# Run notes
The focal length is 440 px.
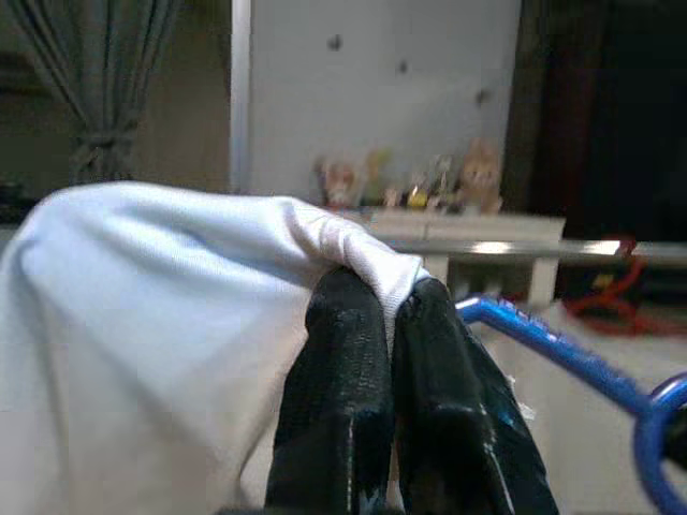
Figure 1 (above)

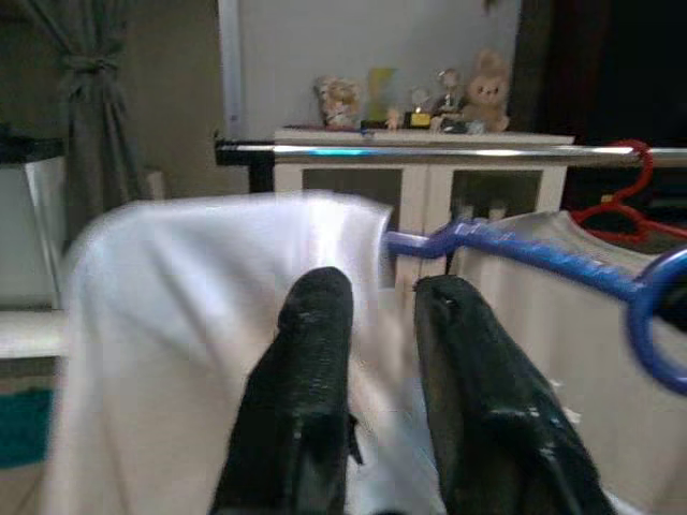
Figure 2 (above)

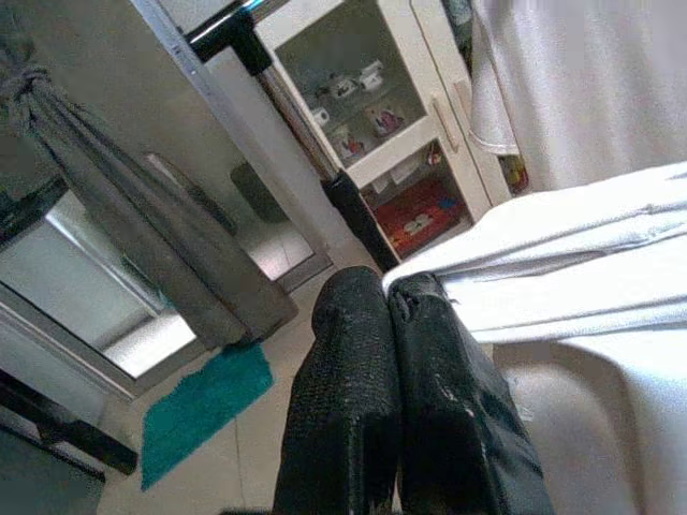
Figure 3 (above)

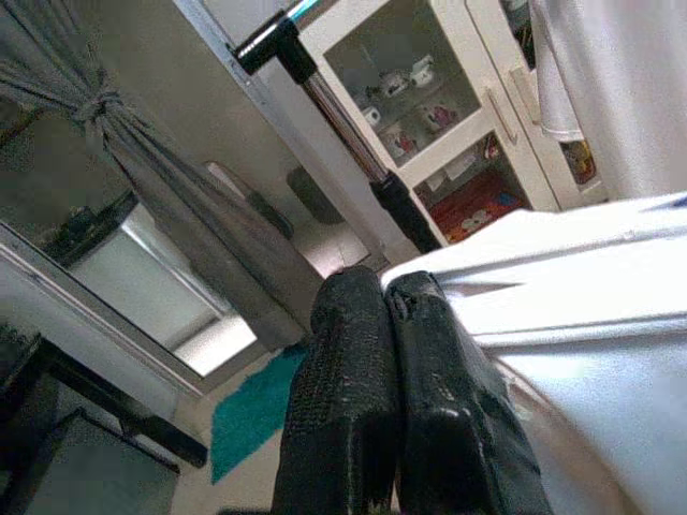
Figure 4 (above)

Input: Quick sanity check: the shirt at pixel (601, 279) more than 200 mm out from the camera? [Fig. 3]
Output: No
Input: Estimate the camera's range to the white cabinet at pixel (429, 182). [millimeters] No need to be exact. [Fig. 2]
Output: Depth: 1003 mm.
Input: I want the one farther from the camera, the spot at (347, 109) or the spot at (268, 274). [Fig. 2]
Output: The spot at (347, 109) is deeper.
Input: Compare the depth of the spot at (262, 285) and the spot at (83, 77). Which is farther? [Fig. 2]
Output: The spot at (83, 77) is further away.
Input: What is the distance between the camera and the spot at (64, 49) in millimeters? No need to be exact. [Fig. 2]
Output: Looks like 1053 mm.
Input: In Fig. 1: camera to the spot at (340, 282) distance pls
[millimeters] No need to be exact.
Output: Around 81 mm.
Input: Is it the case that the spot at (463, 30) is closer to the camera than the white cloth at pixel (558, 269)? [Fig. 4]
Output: No
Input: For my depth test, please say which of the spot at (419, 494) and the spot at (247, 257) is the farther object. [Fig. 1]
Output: That would be the spot at (247, 257).
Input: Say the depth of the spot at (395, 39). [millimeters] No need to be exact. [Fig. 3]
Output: The camera is 916 mm from the spot at (395, 39).
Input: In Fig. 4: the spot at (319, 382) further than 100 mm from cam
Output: No
